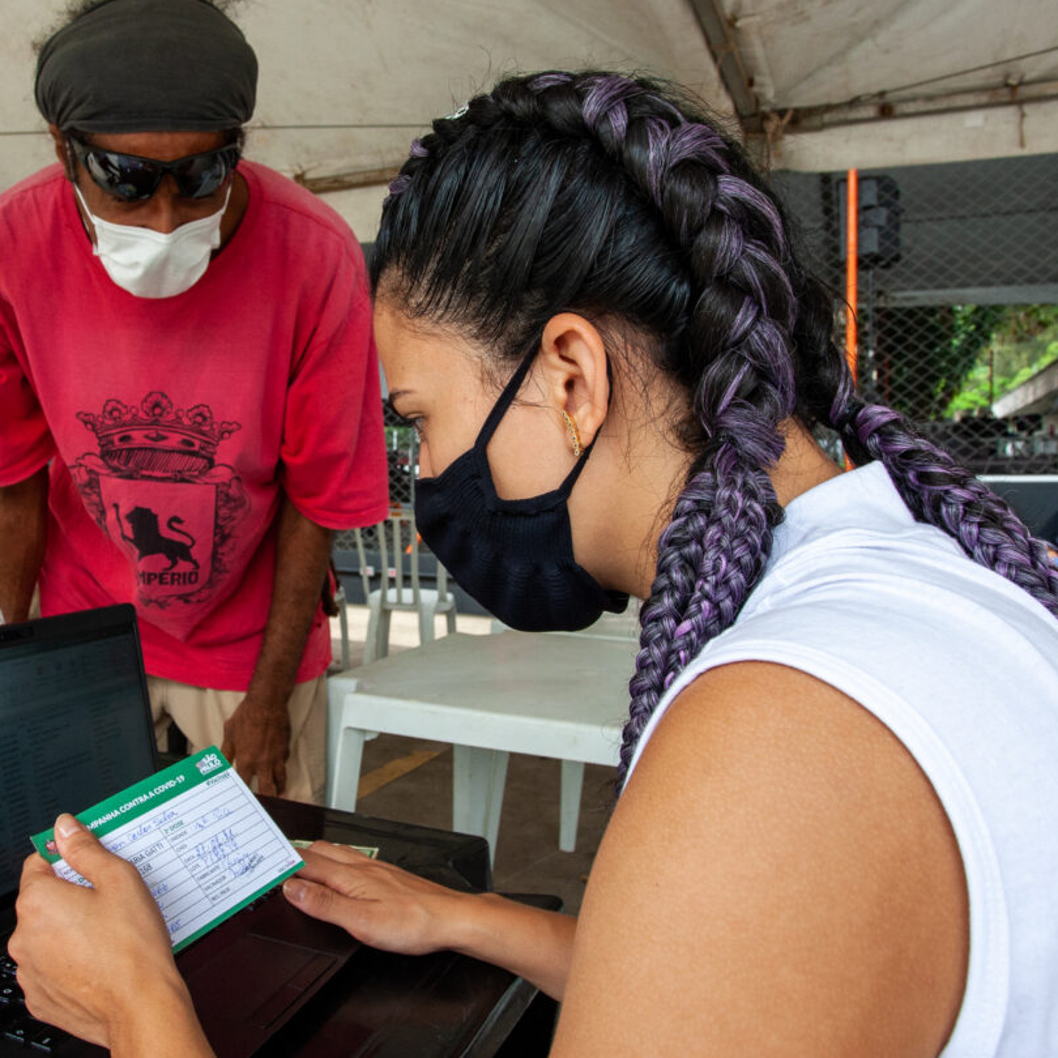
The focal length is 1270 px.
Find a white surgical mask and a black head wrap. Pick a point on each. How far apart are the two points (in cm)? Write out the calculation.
White surgical mask: at (154, 252), depth ≈ 121.6 cm
Black head wrap: at (146, 67), depth ≈ 111.3 cm
Offset in the image plane ≈ 14.1 cm
Depth offset = 121.6 - 111.3 = 10.3 cm
Total distance = sqrt(offset in the image plane^2 + depth offset^2) = sqrt(14.1^2 + 10.3^2) = 17.5 cm
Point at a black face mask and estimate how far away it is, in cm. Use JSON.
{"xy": [511, 540], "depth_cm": 84.4}
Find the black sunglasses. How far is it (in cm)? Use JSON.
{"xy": [152, 173], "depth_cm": 116.2}
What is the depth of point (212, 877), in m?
0.830
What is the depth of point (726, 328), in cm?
73.5
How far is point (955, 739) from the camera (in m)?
0.581
